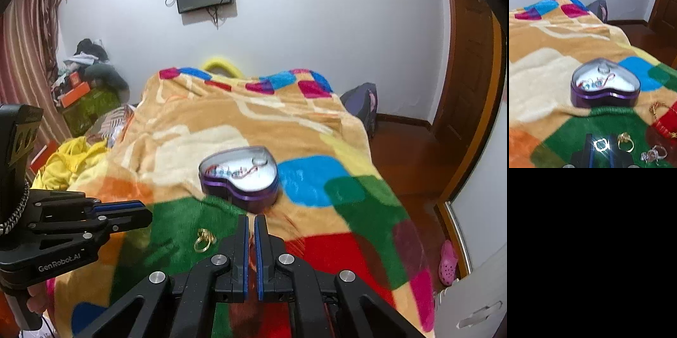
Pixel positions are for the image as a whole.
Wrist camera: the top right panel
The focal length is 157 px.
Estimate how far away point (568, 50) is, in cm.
31.8
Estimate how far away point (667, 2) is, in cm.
158.1
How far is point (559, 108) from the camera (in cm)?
20.4
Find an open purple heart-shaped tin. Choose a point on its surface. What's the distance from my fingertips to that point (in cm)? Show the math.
Where the fingertips would meet: pixel (601, 140), depth: about 13.1 cm
Open purple heart-shaped tin: pixel (581, 96), depth: about 20.4 cm
Ahead = object depth - fingertip depth = 20.4 - 13.1 = 7.3 cm
Right of the fingertips: about -2.6 cm
Down from the fingertips: about -3.9 cm
Distance = sqrt(ahead^2 + right^2 + down^2) = sqrt(7.3^2 + (-2.6)^2 + (-3.9)^2) = 8.7 cm
